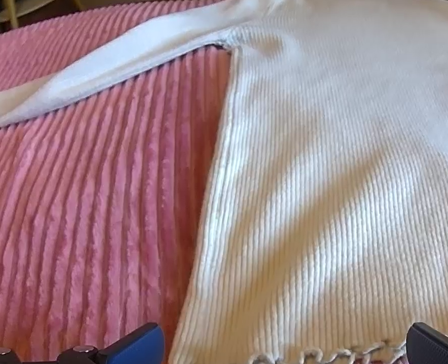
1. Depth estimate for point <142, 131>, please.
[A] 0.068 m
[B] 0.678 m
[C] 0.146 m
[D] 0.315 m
D
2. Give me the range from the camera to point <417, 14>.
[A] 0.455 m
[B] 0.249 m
A
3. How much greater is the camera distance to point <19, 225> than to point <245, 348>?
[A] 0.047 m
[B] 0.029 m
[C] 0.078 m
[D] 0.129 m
C
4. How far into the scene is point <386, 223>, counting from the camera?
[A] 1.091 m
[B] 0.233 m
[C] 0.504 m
B
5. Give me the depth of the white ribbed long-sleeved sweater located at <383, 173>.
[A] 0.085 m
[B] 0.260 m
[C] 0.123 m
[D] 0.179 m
B
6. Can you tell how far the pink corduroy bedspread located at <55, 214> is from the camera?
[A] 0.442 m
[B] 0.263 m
B
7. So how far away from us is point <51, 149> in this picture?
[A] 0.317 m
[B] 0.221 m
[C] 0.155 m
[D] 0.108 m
A
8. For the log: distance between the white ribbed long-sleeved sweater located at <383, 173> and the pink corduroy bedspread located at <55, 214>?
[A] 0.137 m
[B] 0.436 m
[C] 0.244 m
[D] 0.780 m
C
